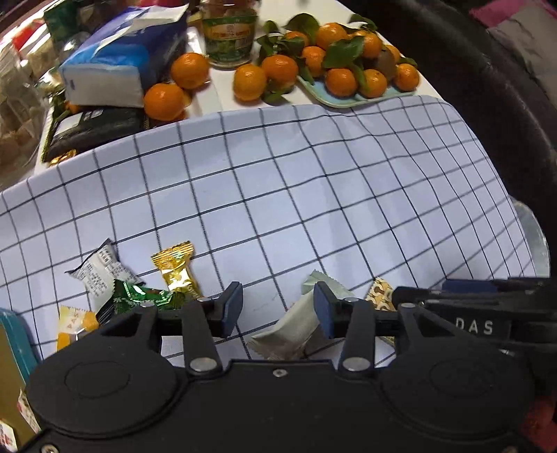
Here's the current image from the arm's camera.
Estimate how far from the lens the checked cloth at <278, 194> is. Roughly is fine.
0.23 m
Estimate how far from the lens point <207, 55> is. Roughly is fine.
0.27 m
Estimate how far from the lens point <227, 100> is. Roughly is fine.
0.27 m
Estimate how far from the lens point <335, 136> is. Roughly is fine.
0.26 m
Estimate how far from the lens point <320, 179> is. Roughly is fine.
0.24 m
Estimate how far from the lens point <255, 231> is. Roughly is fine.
0.22 m
